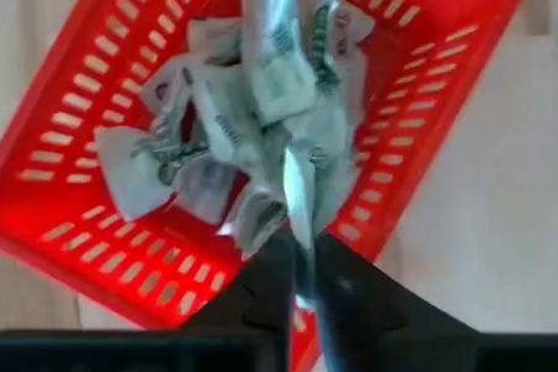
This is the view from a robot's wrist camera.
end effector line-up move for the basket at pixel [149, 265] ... Left by 5.3 cm, down by 2.1 cm
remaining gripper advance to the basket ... 2.7 cm
